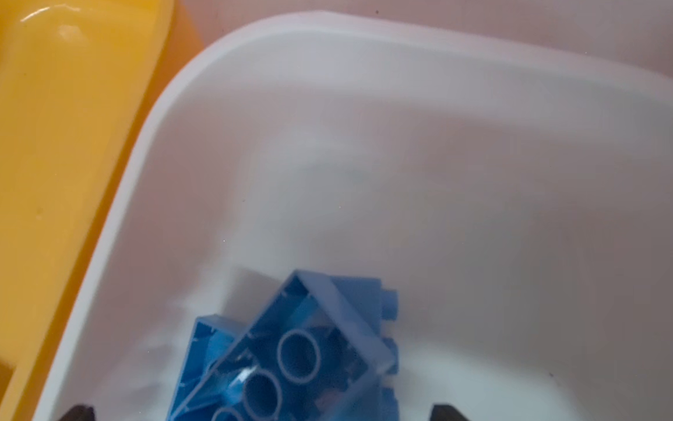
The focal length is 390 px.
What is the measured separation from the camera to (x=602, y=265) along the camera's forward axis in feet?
0.483

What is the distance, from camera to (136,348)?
129 mm

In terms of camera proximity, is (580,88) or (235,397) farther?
(235,397)

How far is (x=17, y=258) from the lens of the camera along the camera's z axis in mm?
178

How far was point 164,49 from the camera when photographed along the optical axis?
0.118 meters

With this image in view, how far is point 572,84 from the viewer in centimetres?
10.9

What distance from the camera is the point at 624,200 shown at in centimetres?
12.9

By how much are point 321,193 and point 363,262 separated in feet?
0.101

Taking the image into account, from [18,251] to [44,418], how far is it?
118 millimetres

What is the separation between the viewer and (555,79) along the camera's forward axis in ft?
0.358

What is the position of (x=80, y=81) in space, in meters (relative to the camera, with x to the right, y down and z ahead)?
(-0.140, -0.066, 0.190)

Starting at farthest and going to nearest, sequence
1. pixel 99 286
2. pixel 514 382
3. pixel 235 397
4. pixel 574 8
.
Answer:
pixel 574 8 > pixel 514 382 > pixel 235 397 > pixel 99 286

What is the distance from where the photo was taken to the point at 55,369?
0.337ft

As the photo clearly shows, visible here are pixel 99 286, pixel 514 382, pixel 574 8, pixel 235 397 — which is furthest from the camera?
pixel 574 8

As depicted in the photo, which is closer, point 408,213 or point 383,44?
point 383,44

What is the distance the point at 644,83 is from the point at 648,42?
88 mm

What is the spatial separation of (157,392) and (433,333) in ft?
0.359

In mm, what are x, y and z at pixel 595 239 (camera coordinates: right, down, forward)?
(81, 9, 148)

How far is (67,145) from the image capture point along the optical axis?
185mm

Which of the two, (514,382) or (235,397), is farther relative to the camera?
(514,382)

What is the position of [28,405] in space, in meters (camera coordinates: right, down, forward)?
(-0.094, 0.056, 0.105)

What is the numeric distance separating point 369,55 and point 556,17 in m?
0.103

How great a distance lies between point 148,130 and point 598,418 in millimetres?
162
